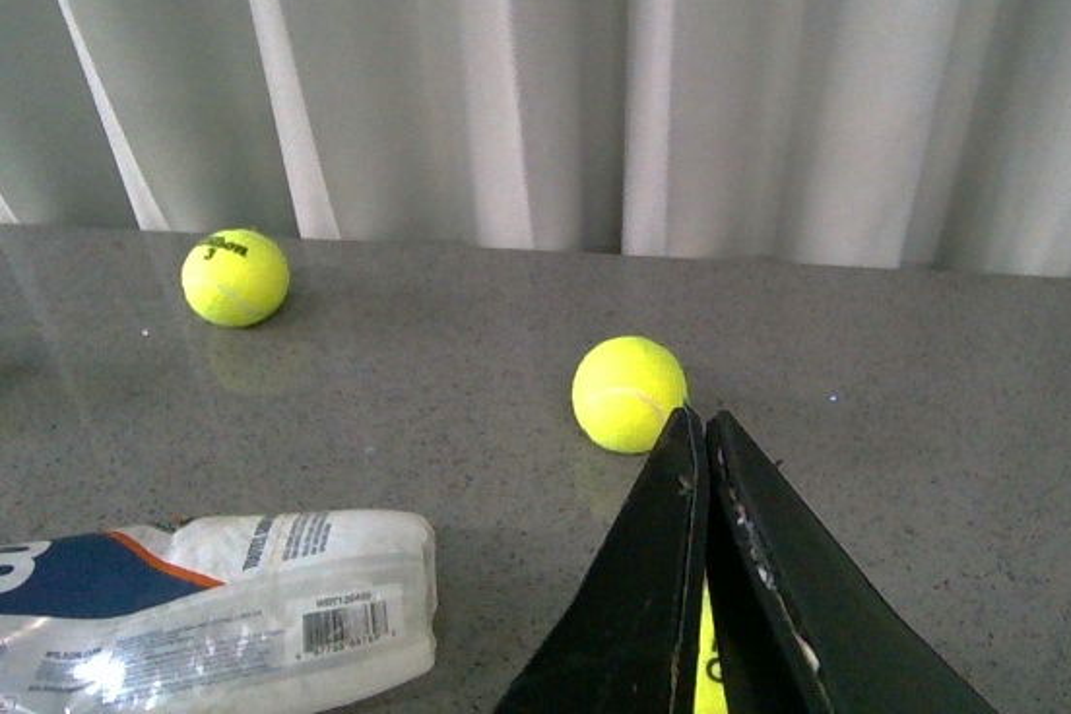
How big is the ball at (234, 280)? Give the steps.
True size: about 6.9 cm
Edges: (234, 229), (234, 326)
Apparent size = 326 - 229 = 97 px
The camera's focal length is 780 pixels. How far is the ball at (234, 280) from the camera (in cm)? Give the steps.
Depth = focal length * true size / apparent size = 780 * 6.9 / 97 = 55.5 cm
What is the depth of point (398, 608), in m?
0.309
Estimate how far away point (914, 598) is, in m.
0.382
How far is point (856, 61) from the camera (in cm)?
56.8
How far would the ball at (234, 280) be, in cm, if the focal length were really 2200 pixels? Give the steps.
Depth = focal length * true size / apparent size = 2200 * 6.9 / 97 = 156.5 cm
